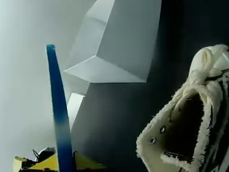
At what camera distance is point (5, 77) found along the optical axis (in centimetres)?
119.5

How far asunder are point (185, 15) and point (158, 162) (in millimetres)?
309

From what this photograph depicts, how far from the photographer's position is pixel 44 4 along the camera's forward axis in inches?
52.60

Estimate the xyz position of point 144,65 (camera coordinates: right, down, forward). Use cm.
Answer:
(7.3, -4.7, 36.9)

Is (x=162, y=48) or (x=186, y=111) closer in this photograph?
(x=186, y=111)

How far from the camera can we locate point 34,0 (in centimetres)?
128.8

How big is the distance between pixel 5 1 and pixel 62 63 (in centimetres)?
91.9

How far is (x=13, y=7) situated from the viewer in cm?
119.3

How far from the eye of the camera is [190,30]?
29.2 centimetres

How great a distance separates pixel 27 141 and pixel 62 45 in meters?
1.024

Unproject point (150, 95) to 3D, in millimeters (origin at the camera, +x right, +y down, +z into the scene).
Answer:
(81, 20, 342)

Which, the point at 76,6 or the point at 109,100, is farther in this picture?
the point at 76,6

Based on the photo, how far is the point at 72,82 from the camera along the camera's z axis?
149.7cm

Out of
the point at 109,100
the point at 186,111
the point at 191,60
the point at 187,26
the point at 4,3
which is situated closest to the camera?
the point at 186,111

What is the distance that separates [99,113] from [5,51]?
123.6cm

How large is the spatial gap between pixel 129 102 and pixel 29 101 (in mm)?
1235

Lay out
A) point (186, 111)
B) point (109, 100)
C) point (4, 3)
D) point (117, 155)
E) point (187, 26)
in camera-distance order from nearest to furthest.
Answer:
point (186, 111) < point (187, 26) < point (117, 155) < point (109, 100) < point (4, 3)

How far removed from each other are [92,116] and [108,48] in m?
0.311

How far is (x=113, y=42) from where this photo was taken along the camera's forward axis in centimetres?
32.8

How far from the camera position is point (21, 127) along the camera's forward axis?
1.267m

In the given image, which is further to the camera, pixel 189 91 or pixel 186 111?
pixel 186 111

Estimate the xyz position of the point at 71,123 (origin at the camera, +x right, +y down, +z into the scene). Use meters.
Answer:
(-0.330, 0.292, 1.173)

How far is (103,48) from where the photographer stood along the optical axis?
31.8cm
